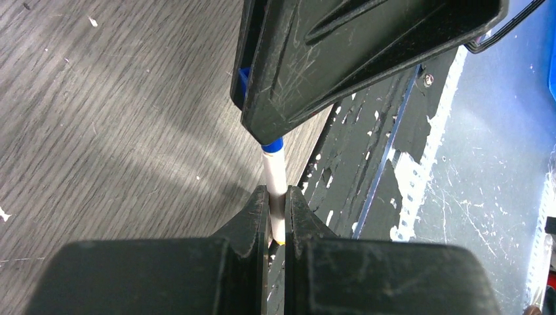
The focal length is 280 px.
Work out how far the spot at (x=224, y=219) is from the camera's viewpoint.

14.7 cm

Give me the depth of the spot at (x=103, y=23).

11.5 cm

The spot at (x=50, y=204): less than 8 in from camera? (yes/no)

Yes

